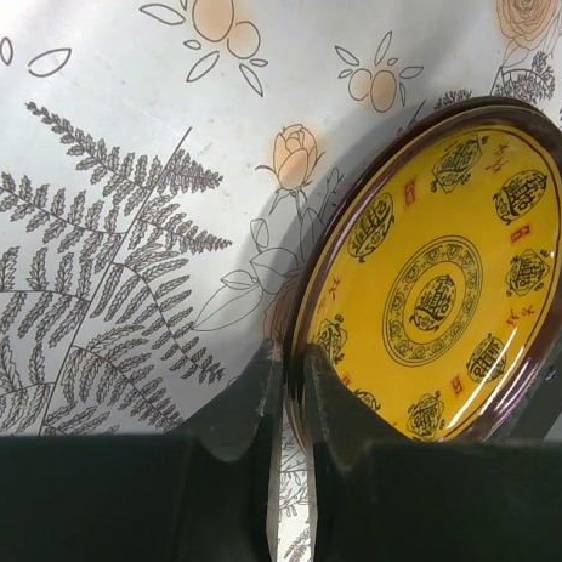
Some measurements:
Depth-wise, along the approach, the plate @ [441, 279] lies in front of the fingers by 1.6 in.
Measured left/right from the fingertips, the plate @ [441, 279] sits 2.2 in to the right.
